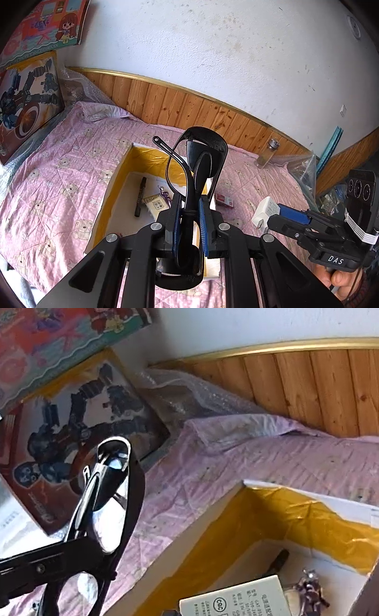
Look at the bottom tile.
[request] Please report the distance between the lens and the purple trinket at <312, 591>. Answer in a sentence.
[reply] The camera's distance to the purple trinket at <312, 591> comes out to 359 mm.
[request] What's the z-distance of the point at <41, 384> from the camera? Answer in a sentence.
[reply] From where the picture was taken, the point at <41, 384> is about 849 mm away.
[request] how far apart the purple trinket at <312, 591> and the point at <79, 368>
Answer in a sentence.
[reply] The segment joining the purple trinket at <312, 591> and the point at <79, 368> has a length of 805 mm.
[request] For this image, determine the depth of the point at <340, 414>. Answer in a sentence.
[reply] From where the picture was taken, the point at <340, 414> is about 695 mm away.
